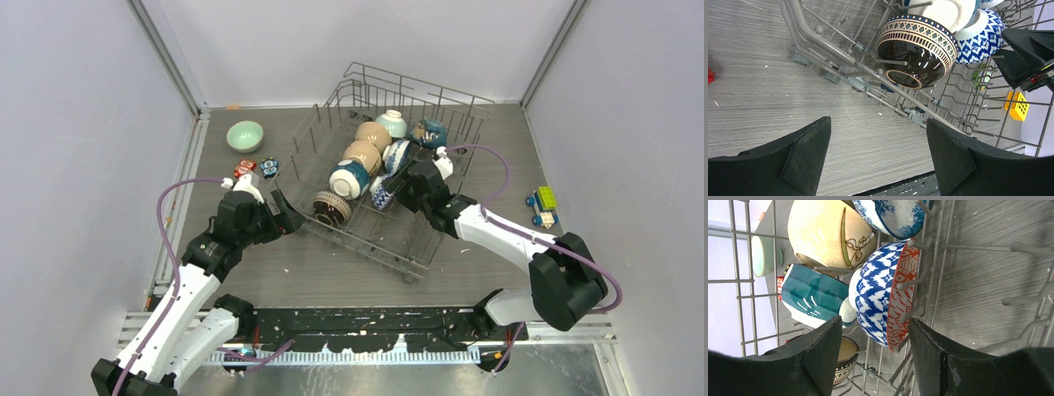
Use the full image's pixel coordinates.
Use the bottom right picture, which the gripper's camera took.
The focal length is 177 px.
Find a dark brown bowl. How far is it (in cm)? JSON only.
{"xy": [844, 361], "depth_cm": 24.0}
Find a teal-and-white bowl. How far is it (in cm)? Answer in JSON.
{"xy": [811, 298], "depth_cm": 19.6}
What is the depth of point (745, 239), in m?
0.705
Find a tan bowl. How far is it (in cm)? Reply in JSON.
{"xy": [826, 232], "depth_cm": 19.0}
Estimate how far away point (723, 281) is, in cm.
28.0
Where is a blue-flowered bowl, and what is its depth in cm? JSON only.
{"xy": [891, 214], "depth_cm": 20.0}
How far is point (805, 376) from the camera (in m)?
0.075
